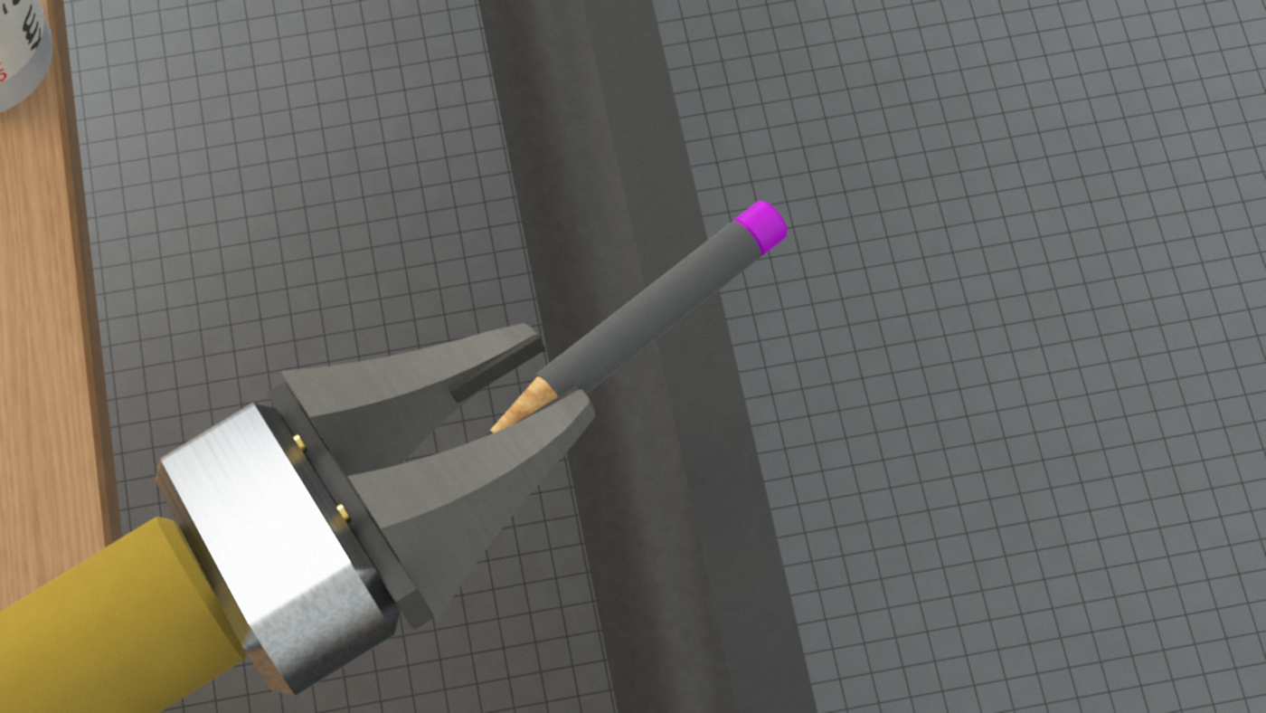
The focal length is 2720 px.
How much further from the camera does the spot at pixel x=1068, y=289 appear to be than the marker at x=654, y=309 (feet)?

2.9 feet.

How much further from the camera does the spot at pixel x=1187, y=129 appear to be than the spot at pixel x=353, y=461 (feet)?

3.0 feet.

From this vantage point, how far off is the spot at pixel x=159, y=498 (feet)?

4.9 feet.

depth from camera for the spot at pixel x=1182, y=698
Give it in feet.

4.7 feet.

